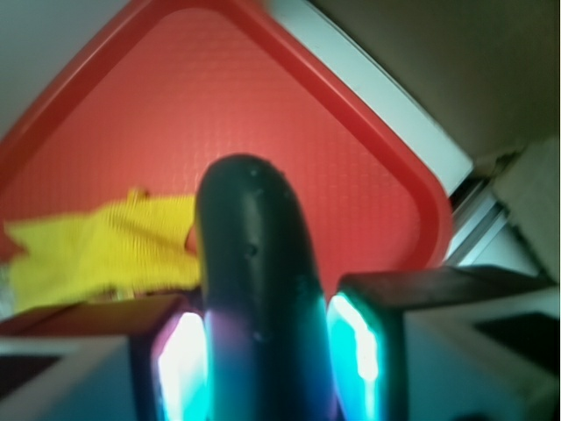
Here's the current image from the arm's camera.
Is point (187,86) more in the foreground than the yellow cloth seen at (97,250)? no
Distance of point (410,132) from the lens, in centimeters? The camera is 23.2 cm from point (410,132).
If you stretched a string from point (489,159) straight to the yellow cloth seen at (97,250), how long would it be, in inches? About 11.3 in, straight-line.
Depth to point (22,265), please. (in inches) About 7.8 in.
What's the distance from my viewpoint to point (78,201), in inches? Estimated at 8.5 in.
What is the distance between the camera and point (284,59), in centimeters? Maybe 21.6 cm.
